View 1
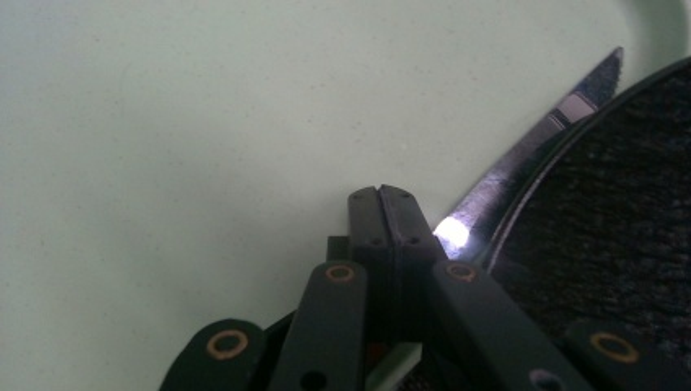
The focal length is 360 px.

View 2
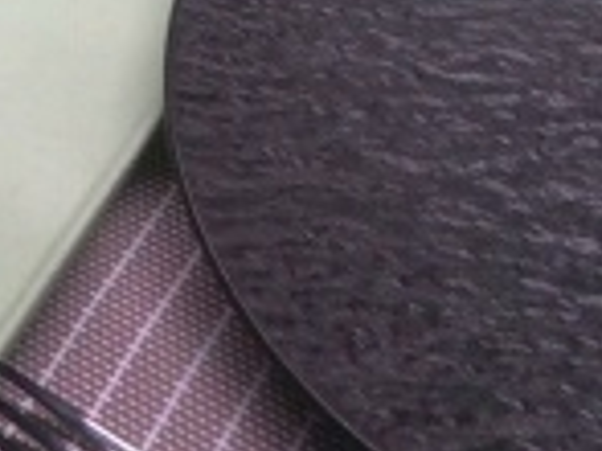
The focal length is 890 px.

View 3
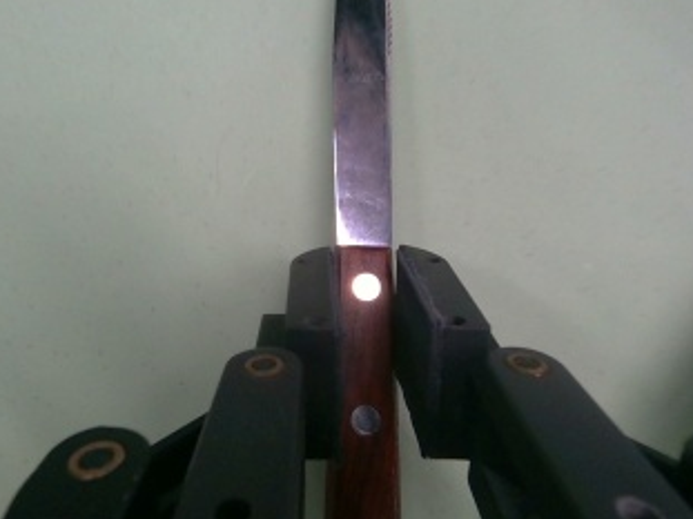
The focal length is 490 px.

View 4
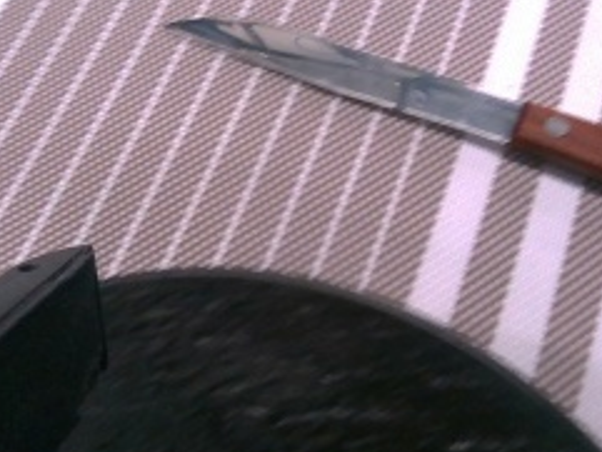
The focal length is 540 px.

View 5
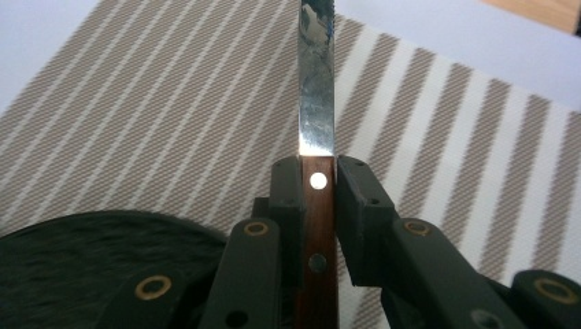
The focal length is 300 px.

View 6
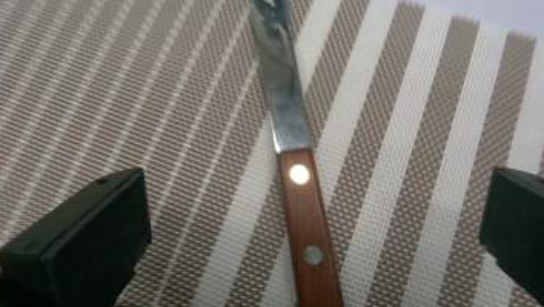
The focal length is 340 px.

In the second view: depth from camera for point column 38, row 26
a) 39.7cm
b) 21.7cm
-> b
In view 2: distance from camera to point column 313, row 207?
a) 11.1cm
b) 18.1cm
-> b
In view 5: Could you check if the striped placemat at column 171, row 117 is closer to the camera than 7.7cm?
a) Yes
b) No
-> b
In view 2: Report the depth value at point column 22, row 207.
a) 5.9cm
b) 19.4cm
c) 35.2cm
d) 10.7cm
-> b
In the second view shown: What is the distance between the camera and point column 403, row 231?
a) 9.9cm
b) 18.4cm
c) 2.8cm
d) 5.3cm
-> b
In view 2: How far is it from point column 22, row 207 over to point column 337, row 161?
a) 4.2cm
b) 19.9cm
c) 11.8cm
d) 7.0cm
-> d
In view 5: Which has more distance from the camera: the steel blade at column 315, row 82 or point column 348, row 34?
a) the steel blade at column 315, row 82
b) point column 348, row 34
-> b
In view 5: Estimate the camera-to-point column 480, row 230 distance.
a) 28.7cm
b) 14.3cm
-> b
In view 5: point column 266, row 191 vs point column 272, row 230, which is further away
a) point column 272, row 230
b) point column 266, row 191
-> b
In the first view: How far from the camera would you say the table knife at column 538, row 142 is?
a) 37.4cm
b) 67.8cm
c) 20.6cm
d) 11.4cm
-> d
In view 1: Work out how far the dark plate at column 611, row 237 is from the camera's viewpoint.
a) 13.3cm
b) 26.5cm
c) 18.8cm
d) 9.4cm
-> d
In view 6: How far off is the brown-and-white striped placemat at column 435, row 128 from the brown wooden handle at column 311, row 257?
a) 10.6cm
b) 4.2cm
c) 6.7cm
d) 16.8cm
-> c
